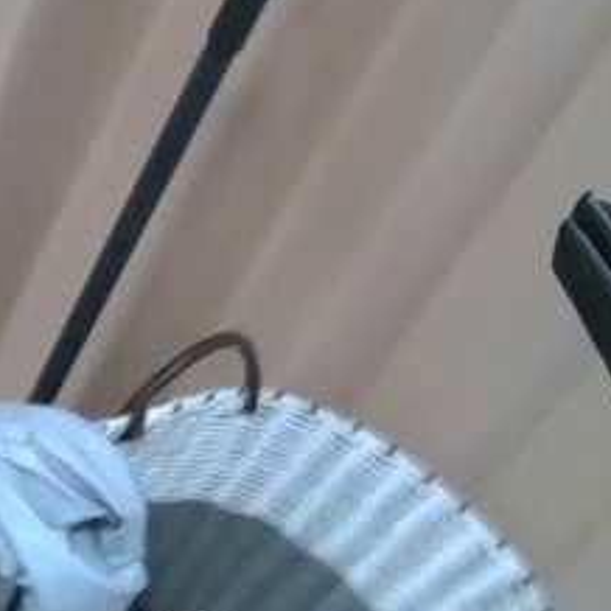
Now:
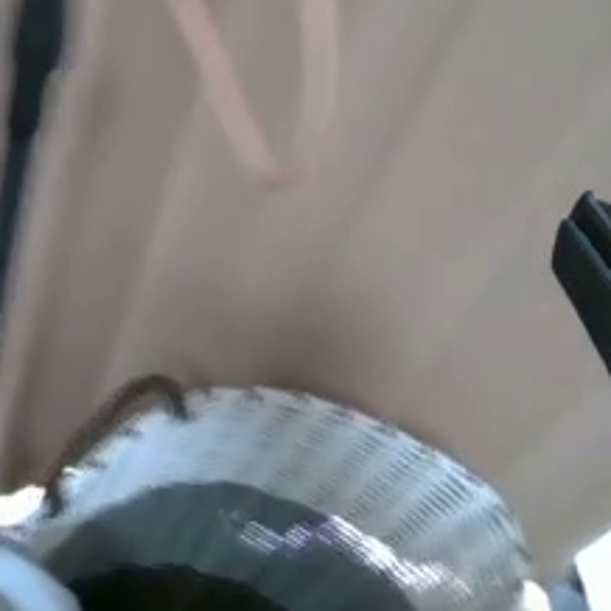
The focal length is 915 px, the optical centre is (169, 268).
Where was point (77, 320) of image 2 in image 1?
[140, 357]
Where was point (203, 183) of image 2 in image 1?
[296, 231]
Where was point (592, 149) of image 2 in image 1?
out of view
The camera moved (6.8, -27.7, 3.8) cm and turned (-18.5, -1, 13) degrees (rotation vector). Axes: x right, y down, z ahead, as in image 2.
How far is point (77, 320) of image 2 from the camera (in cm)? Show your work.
Same point in image 1: (140, 357)
Lens distortion: small
Without the rotation = (140, 357) rotated by (18.5, 1, -13) degrees = (143, 63)
Shift in y = 63 - 320 = -257 px
Pixels from centre = 63 - 268 = -205 px
Depth = (focal length * move down - pixels from centre * move ahead) / shift = (915 * (-27.7) - (-205) * 3.8) / (-257) = (-25345.5 - (-779)) / (-257) = -24566.5 / (-257) = 95.6 cm
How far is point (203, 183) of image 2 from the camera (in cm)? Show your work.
Same point in image 1: (296, 231)
Lens distortion: small
Without the rotation = (296, 231) rotated by (18.5, 1, -13) degrees = (275, -111)
Shift in y = -111 - 183 = -294 px
Pixels from centre = -111 - 268 = -379 px
Depth = (focal length * move down - pixels from centre * move ahead) / shift = (915 * (-27.7) - (-379) * 3.8) / (-294) = (-25345.5 - (-1440.2)) / (-294) = -23905.3 / (-294) = 81.3 cm
